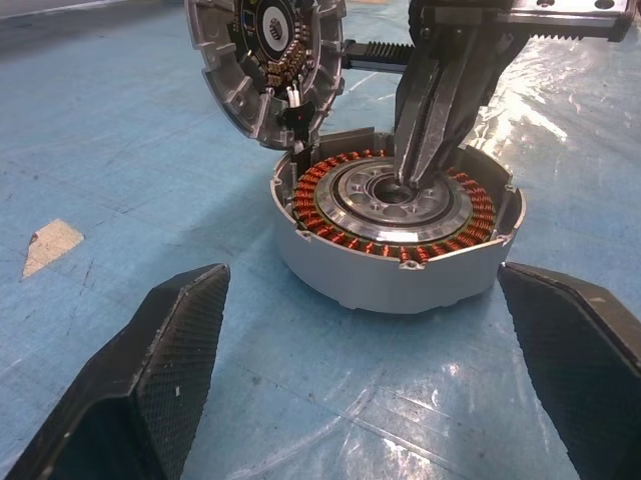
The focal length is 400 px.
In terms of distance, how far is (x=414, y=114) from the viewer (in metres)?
0.149

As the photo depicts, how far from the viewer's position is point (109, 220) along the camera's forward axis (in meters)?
0.186

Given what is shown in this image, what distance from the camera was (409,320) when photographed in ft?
0.472

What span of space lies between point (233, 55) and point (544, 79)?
1.065 ft

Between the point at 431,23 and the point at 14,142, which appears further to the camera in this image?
the point at 14,142

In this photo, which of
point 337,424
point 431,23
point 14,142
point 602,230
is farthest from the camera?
point 14,142

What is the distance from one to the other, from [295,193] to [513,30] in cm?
10.6

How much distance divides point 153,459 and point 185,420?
0.012 metres

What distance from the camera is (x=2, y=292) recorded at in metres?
0.151

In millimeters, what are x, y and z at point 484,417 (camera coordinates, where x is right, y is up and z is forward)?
(48, -52, 117)

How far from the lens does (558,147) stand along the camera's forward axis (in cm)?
25.0

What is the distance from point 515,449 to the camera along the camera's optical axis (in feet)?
0.360

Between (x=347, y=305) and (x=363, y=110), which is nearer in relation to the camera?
(x=347, y=305)

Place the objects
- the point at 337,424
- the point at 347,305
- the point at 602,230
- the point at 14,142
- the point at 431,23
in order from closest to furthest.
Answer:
the point at 337,424 < the point at 347,305 < the point at 431,23 < the point at 602,230 < the point at 14,142

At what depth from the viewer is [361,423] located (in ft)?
0.378

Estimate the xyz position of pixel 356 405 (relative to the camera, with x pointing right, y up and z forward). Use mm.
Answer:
(10, -50, 119)

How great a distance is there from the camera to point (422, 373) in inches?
5.03

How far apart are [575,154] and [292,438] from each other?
239 millimetres

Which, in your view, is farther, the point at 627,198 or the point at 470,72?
the point at 627,198

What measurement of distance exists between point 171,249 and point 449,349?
0.119 meters

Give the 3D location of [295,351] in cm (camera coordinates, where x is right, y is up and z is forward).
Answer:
(-0.9, -3.7, 13.3)

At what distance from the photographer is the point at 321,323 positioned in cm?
14.2

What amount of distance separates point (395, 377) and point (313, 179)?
8.5 cm
